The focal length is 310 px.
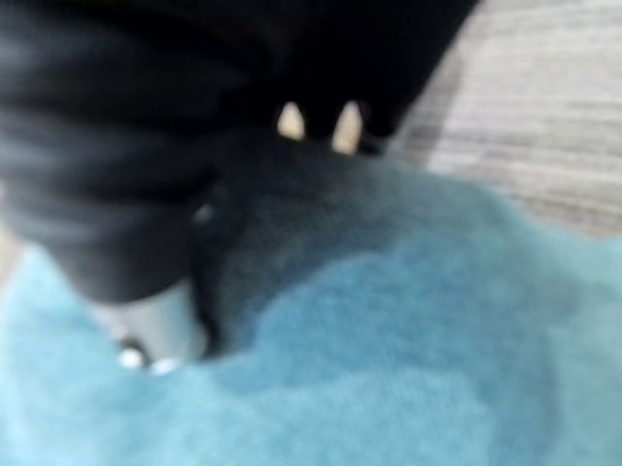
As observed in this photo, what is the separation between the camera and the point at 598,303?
92mm

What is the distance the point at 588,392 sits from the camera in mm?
80

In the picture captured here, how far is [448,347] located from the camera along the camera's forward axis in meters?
0.081

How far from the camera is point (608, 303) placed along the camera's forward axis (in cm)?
9.3

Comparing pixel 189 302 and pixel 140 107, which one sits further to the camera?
pixel 189 302

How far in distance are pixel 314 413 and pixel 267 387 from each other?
0.014 meters

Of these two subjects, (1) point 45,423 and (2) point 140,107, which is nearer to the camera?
(2) point 140,107

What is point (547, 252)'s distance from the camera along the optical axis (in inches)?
3.72

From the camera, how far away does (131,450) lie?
8.5 centimetres

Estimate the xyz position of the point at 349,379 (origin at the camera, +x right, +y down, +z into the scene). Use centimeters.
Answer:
(1.4, 3.5, 8.1)

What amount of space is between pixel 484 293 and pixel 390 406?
1.57 inches

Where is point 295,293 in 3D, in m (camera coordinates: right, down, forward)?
(0.000, 0.013, 0.085)

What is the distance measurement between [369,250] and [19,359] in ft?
0.351

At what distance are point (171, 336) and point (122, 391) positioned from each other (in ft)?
0.102

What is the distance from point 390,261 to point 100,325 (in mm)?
88

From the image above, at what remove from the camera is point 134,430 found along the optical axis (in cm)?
8.6

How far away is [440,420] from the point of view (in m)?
0.077

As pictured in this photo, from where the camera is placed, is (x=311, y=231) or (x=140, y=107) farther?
(x=311, y=231)

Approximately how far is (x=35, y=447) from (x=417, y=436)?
0.346 ft

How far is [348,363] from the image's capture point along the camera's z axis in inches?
3.22

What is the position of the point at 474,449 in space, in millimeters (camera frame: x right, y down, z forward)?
(43, 48, 74)
